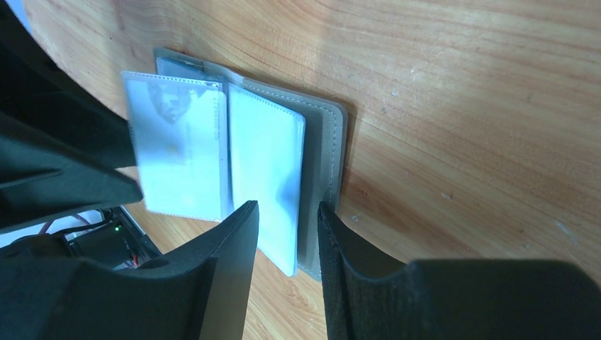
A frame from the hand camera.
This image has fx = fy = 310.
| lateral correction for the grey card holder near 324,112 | 1.7 cm to the right |
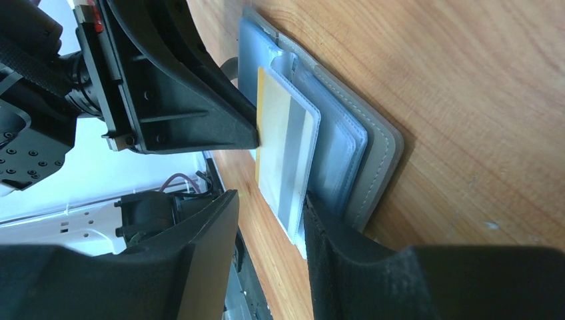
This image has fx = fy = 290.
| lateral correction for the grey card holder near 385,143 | 4.2 cm to the right |
